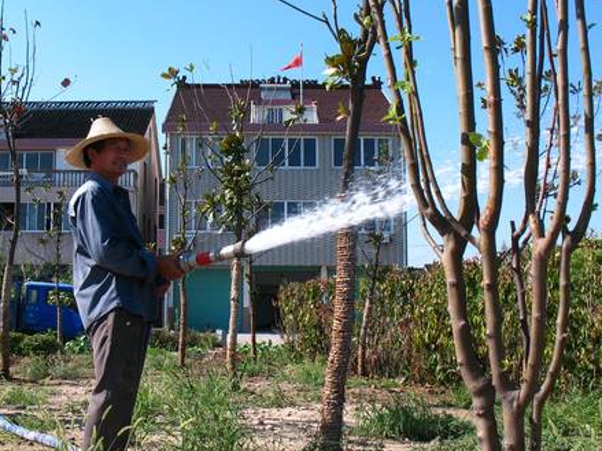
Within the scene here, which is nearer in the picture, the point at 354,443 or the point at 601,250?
the point at 354,443

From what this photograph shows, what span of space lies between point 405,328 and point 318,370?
1279 millimetres

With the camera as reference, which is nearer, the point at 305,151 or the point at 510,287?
the point at 510,287

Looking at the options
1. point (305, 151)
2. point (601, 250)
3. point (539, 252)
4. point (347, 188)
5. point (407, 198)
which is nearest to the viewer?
point (539, 252)

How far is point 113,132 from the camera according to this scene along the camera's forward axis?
162 inches

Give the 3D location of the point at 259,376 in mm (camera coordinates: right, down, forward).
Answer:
(-560, 2047, 10592)

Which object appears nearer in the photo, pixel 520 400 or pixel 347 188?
pixel 520 400

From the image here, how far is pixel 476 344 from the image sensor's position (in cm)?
854

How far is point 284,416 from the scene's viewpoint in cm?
679

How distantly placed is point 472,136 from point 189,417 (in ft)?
9.82

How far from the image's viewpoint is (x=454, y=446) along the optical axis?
527cm

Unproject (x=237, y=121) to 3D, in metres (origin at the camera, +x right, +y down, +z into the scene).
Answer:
(-0.88, -1.45, 10.78)

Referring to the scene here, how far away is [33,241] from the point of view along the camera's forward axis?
3335cm

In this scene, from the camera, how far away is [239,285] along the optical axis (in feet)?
34.1

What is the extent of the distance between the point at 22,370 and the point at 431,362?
229 inches

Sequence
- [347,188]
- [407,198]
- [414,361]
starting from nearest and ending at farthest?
[407,198]
[347,188]
[414,361]

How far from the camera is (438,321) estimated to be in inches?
376

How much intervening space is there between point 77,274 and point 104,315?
1.12 ft

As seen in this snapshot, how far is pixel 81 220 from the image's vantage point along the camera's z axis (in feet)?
12.9

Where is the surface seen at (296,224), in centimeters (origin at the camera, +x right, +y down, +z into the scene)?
(-2, -1, 425)

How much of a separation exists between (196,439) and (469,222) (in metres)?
2.67

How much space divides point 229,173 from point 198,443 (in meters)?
5.64

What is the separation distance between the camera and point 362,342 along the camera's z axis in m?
10.8
